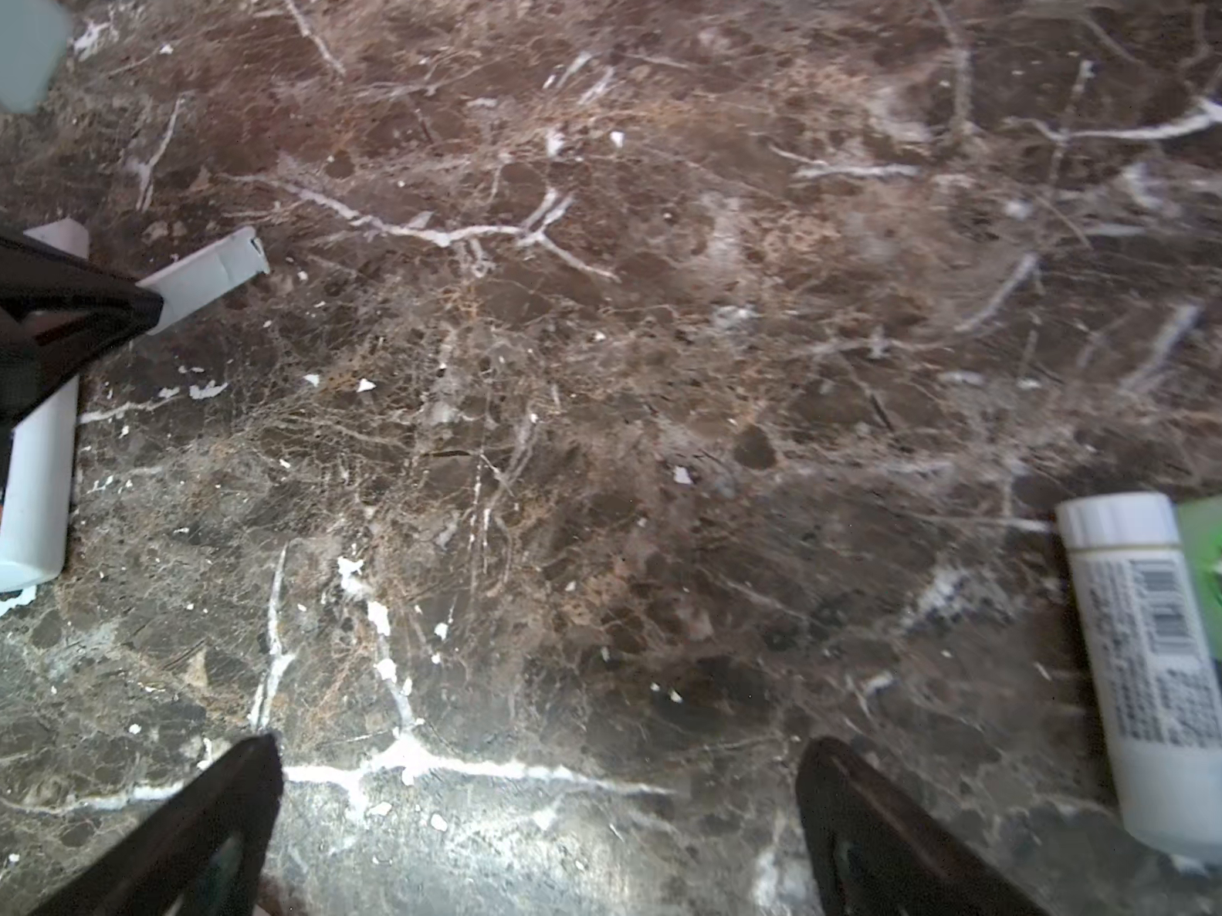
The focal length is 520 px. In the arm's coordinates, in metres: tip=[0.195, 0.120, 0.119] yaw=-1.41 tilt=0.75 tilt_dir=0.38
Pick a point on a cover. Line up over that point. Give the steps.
Cover: at (211, 274)
Where the gripper would land: (588, 688)
Gap right in the image ≈ -0.166 m
Gap up in the image ≈ 0.170 m
Image right, in the arm's axes = (cos(yaw), sin(yaw)) = (cos(-1.41), sin(-1.41)) = (0.160, -0.987)
Image up, in the arm's axes = (-sin(yaw), cos(yaw)) = (0.987, 0.160)
Move = gap right × image right + gap up × image up = -0.166 × (0.160, -0.987) + 0.170 × (0.987, 0.160) = (0.141, 0.191) m
Target = tip + move = (0.195, 0.120) + (0.141, 0.191) = (0.336, 0.311) m
Length of the move = √(0.141² + 0.191²) = 0.237 m
Lined up before moving (within 0.02 m)? 0.237 ≥ 0.02, so no
